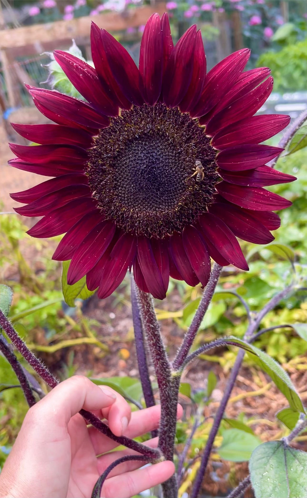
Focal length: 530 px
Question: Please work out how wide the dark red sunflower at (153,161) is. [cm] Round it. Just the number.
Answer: 16

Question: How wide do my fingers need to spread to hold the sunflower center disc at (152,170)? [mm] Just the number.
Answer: 78

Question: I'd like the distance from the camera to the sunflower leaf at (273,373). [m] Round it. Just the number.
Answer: 0.32

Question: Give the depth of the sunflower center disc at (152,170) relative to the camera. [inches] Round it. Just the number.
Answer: 12

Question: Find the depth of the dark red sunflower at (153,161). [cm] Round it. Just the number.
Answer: 32

